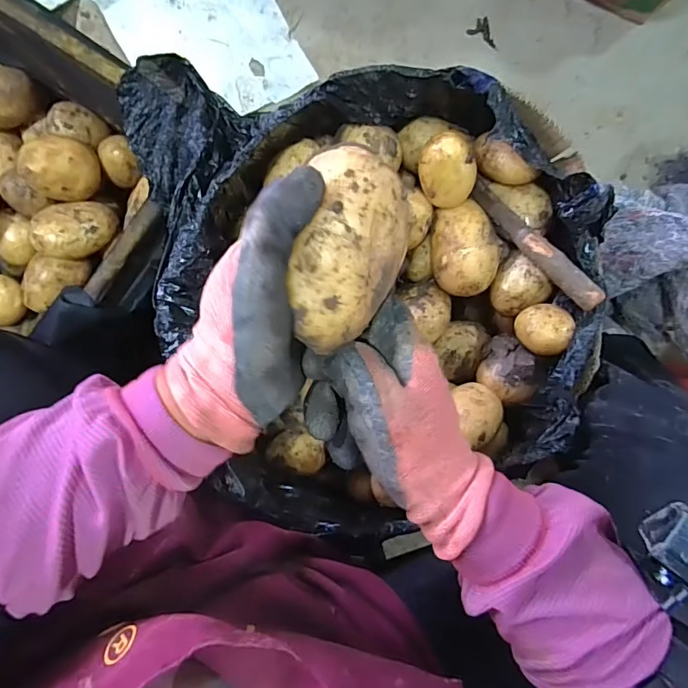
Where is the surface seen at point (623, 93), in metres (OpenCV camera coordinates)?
(0.464, -0.416, 0.774)

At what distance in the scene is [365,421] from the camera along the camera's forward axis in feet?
0.79

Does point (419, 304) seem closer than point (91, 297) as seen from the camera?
No

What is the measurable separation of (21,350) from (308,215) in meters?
0.24

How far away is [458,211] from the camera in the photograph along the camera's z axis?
51.4 cm

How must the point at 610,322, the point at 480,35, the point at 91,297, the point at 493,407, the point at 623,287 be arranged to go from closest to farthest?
the point at 91,297, the point at 493,407, the point at 623,287, the point at 610,322, the point at 480,35

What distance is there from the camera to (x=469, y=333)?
54.9 centimetres

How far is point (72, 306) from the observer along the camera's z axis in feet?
1.43

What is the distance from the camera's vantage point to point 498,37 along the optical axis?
755 millimetres

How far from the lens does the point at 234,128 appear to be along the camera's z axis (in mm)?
502

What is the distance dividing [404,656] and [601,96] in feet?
2.81

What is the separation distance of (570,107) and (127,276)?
742 mm

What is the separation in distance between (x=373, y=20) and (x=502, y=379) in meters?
0.60

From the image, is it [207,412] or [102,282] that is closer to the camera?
[207,412]

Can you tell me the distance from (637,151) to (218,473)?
2.759 feet

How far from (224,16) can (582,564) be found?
808 millimetres

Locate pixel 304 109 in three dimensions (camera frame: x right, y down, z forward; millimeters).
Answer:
(-37, -219, 431)

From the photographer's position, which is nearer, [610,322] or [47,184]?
[47,184]

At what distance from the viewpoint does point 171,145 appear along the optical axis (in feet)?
1.46

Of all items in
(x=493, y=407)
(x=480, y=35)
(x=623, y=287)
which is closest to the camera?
(x=493, y=407)

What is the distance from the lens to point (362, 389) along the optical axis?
244 millimetres

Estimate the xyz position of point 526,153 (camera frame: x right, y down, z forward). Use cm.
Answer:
(17.8, -18.5, 45.4)

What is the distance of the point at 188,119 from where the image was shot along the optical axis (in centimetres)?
45.0
